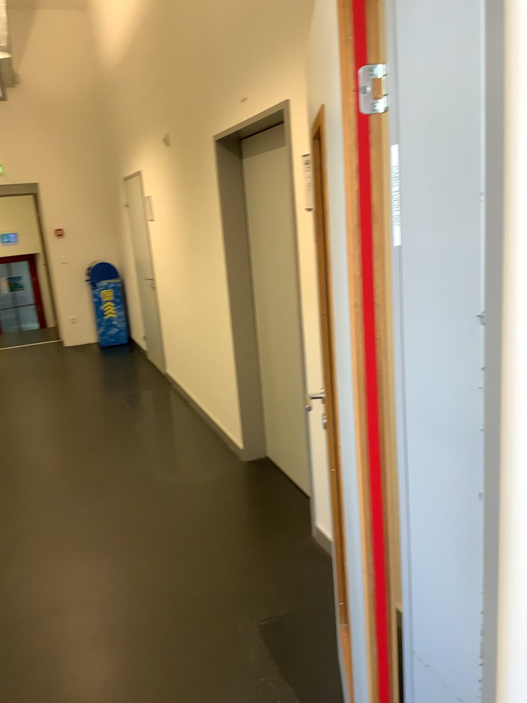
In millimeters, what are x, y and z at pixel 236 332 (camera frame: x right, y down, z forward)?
(-165, -72, 3674)

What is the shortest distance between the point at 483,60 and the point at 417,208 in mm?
180

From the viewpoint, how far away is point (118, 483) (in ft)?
11.9

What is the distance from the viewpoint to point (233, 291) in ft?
11.8

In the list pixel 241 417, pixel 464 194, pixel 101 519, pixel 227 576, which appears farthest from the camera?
pixel 241 417

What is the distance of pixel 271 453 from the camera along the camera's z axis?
12.3 ft

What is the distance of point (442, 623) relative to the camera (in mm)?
833

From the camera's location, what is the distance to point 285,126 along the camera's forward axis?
2520mm

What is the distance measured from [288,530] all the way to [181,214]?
7.99 feet

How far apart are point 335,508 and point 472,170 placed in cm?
124

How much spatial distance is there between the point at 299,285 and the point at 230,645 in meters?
1.49

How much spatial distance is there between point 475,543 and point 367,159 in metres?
0.55

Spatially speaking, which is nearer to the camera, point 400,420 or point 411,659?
point 400,420

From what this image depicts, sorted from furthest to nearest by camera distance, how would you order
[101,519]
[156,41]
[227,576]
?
[156,41]
[101,519]
[227,576]

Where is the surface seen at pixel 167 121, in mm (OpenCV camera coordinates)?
(-692, -1625, 4270)

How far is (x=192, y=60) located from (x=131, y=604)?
3.05m

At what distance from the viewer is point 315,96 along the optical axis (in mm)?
1182

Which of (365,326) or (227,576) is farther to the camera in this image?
(227,576)

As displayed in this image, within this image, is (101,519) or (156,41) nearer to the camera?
(101,519)

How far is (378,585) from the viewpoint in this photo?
1.01 meters

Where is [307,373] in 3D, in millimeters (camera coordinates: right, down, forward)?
(205, 135, 2654)

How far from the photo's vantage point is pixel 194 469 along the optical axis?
12.3 ft

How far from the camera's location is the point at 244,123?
288 centimetres
